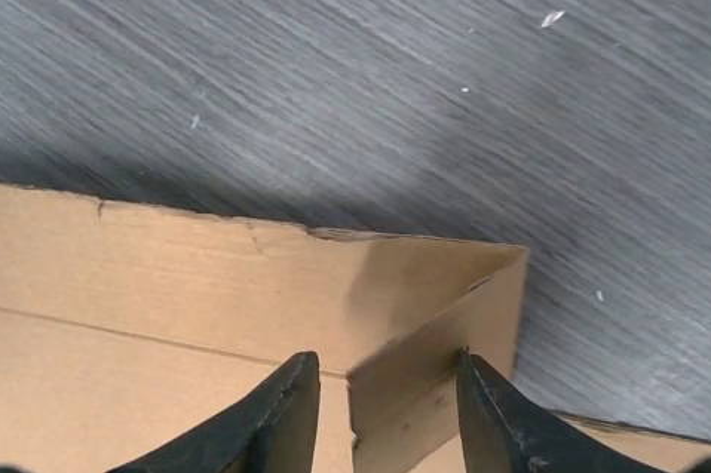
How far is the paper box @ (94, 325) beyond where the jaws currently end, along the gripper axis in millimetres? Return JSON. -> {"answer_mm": 47}
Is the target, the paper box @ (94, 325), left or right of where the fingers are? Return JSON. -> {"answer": "left"}
